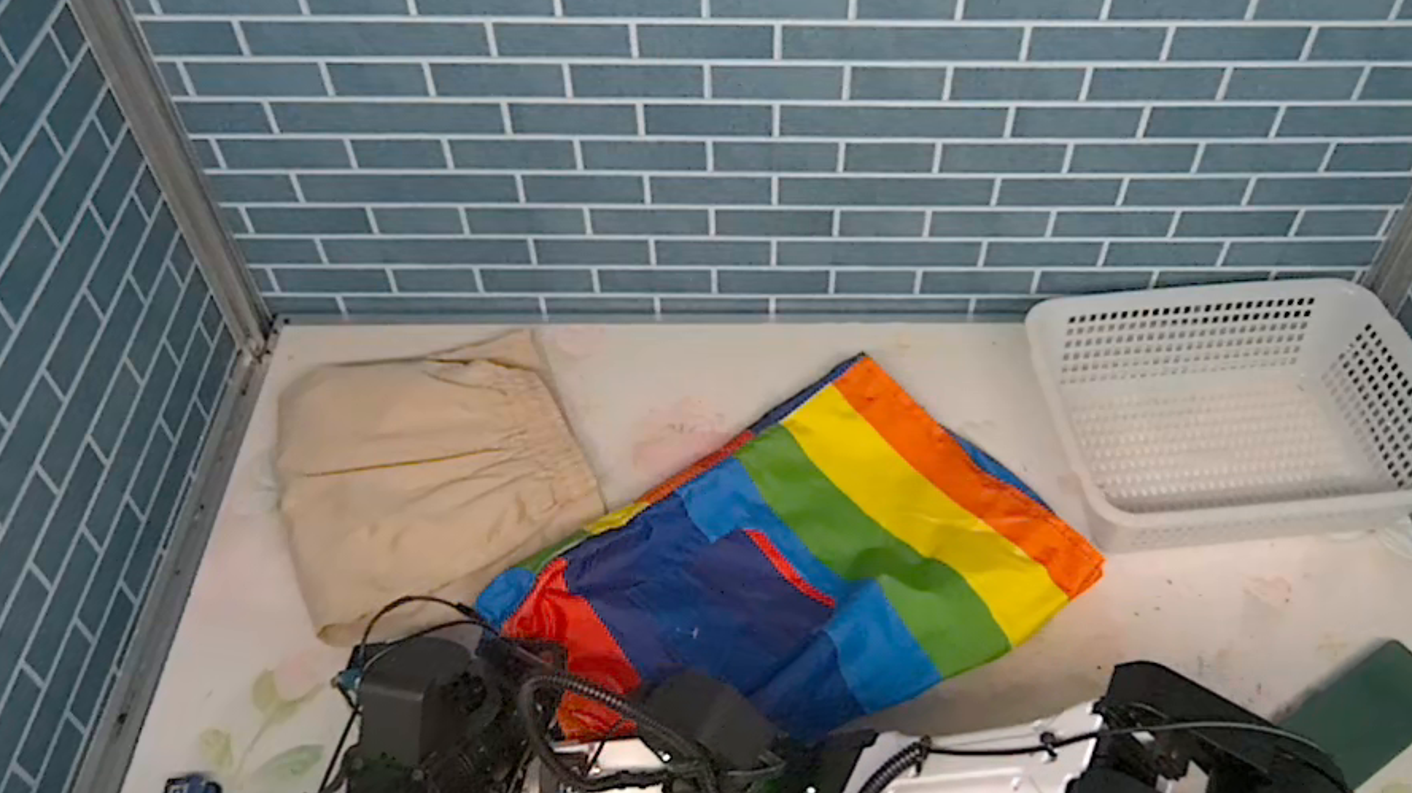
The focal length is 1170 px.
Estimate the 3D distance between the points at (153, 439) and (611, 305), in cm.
46.4
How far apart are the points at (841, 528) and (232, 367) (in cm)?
69.2
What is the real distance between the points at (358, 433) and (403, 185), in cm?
24.7
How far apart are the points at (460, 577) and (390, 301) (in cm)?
40.5
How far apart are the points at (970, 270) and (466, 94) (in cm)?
53.6
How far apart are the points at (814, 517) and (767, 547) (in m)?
0.06
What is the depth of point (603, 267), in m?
1.23
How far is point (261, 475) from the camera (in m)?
1.11
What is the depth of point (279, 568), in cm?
104.9
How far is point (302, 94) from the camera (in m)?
1.07
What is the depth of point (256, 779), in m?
0.92
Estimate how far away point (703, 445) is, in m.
1.14
